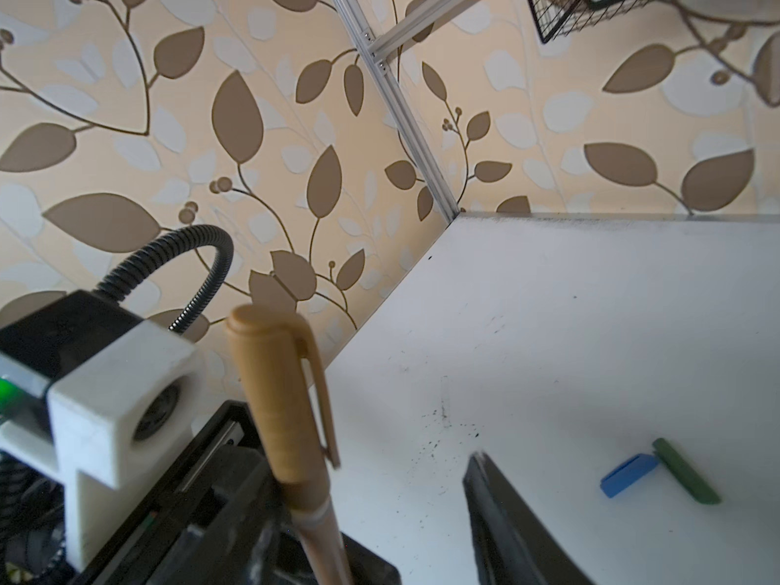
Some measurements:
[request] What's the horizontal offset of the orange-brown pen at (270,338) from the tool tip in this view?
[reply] left 0.8 in
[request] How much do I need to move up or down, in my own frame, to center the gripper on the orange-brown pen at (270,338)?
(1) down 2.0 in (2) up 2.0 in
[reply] (2) up 2.0 in
